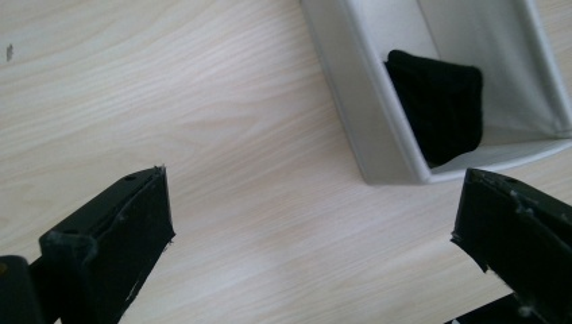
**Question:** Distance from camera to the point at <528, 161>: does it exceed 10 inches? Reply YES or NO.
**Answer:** NO

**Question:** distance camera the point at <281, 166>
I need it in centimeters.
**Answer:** 26.8

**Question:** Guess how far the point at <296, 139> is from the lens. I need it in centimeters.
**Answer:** 27.0

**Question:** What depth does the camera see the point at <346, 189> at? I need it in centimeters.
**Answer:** 26.9

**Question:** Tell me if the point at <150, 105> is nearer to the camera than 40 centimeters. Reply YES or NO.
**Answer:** YES

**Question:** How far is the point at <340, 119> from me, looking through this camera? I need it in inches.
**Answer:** 10.7

